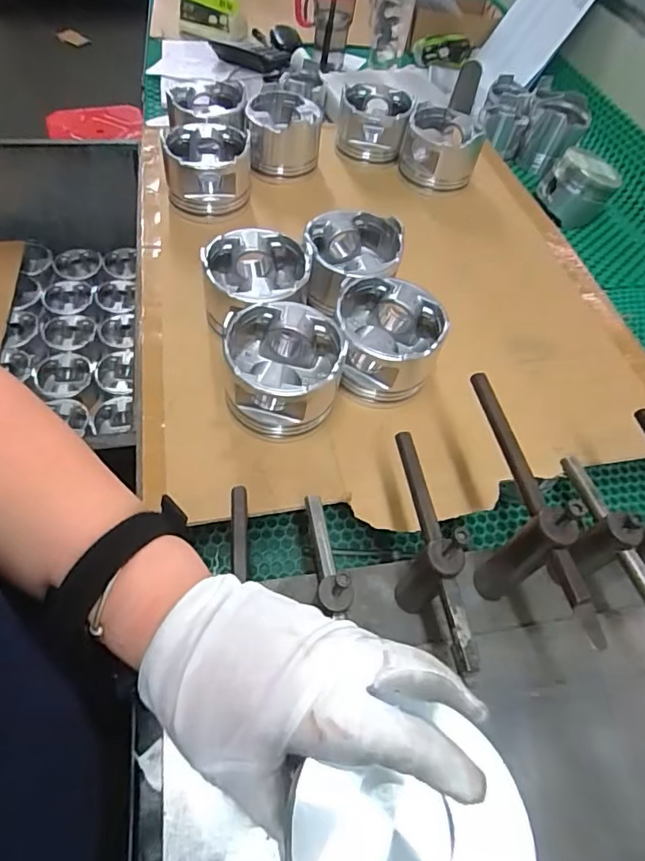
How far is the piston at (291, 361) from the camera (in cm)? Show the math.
Endpoints: (283, 302), (283, 438)
Actual span ≈ 11.9 cm
Span in pixels = 438 − 302 = 136 px
Focal length ≈ 520 px
Depth = focal length × actual span / span in pixels = 520 × 11.9 / 136 = 45.5 cm
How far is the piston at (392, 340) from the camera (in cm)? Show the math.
Endpoints: (392, 277), (392, 403)
Actual span ≈ 11.9 cm
Span in pixels = 403 − 277 = 126 px
Depth = focal length × actual span / span in pixels = 520 × 11.9 / 126 = 49.1 cm
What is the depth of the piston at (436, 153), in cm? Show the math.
Endpoints: (451, 108), (424, 188)
Actual span ≈ 11.7 cm
Span in pixels = √((451 − 424)² + (188 − 108)²) = 84 px
Depth = focal length × actual span / span in pixels = 520 × 11.7 / 84 = 72.4 cm
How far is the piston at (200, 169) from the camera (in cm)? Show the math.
Endpoints: (206, 122), (206, 216)
Actual span ≈ 11.7 cm
Span in pixels = 216 − 122 = 94 px
Depth = focal length × actual span / span in pixels = 520 × 11.7 / 94 = 64.7 cm
